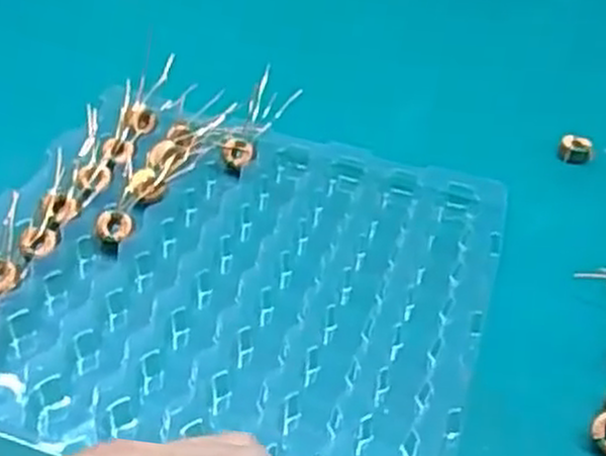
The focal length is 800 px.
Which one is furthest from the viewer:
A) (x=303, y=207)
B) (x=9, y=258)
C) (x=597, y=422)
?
(x=303, y=207)

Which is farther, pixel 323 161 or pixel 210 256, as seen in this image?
pixel 323 161

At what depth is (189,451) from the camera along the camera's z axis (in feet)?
0.89

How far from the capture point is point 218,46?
4.380 feet

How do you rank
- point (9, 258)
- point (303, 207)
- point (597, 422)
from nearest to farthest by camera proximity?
point (597, 422)
point (9, 258)
point (303, 207)

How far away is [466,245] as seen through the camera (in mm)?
483

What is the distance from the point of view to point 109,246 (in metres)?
0.47

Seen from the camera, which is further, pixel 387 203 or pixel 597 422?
pixel 387 203

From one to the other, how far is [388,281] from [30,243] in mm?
206

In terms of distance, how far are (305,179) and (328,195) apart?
0.02 meters

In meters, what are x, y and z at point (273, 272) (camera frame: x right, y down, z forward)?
(-0.017, 0.025, 0.449)

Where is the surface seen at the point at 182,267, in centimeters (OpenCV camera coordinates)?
(-7.0, 2.3, 45.9)

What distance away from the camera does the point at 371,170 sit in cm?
53.4

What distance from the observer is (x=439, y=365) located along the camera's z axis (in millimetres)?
408

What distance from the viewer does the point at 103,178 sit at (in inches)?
19.63

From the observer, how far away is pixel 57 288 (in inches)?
17.33

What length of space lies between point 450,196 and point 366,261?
3.11 inches

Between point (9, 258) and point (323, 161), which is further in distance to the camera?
point (323, 161)

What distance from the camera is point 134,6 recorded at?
87.3cm

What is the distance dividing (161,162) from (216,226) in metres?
0.08

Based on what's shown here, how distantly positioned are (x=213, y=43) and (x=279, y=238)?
92.4cm

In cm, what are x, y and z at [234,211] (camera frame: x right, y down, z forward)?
(-4.1, -1.0, 48.0)
